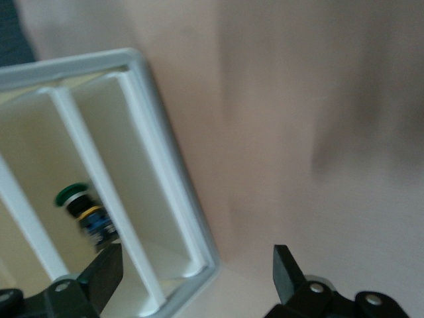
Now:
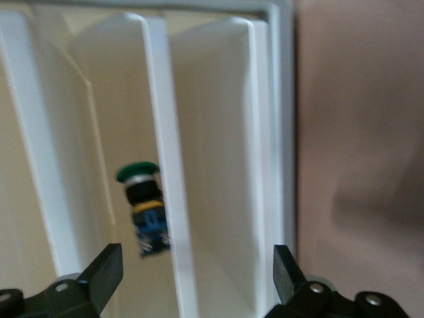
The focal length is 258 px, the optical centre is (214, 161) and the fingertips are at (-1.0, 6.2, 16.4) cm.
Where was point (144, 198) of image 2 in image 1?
[83, 208]
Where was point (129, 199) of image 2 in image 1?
[71, 213]
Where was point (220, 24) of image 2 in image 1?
[98, 78]
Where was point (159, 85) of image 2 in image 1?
[75, 128]
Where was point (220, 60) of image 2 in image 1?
[106, 97]
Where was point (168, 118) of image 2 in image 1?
[87, 146]
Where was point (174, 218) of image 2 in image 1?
[116, 212]
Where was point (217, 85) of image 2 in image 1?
[110, 114]
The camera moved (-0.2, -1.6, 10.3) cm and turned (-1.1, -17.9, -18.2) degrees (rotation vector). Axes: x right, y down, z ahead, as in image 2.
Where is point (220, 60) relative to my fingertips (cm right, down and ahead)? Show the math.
In image 1: (106, 97)
Lens distortion: small
Without the rotation = (106, 97) rotated by (1.1, 17.9, 18.2) degrees = (215, 79)
Parallax in y = 79 − 60 = 19 px
Pixels from centre = 79 − 161 = -82 px
Depth = (focal length × move down − pixels from centre × move ahead) / parallax = (258 × (-1.6) − (-82) × 10.3) / 19 = (-412.8 − (-844.6)) / 19 = 431.8 / 19 = 22.7 cm
Right of the camera = (x − centre x) × depth / focal length = (220 − 214) × 22.7 / 258 = 0.5 cm
Down from the camera = (y − centre y) × depth / focal length = (60 − 161) × 22.7 / 258 = -8.9 cm
From the fingertips = (right, down, depth) − fingertips = (0.5, -8.9, 22.7) − (-1.0, 6.2, 16.4) = (1.5, -15.1, 6.3) cm
Between the fingers? no
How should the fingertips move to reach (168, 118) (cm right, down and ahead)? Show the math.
In image 1: (87, 146)
Lens distortion: small
Without the rotation = (87, 146) rotated by (1.1, 17.9, 18.2) degrees = (185, 119)
Parallax in x = 185 − 168 = 17 px
Pixels from centre = 185 − 214 = -29 px
Depth = (focal length × move right − pixels from centre × move ahead) / parallax = (258 × (-0.2) − (-29) × 10.3) / 17 = (-51.6 − (-298.7)) / 17 = 247.1 / 17 = 14.5 cm
Right of the camera = (x − centre x) × depth / focal length = (168 − 214) × 14.5 / 258 = -2.6 cm
Down from the camera = (y − centre y) × depth / focal length = (118 − 161) × 14.5 / 258 = -2.4 cm
From the fingertips = (right, down, depth) − fingertips = (-2.6, -2.4, 14.5) − (-1.0, 6.2, 16.4) = (-1.6, -8.6, -1.9) cm
Between the fingers? no
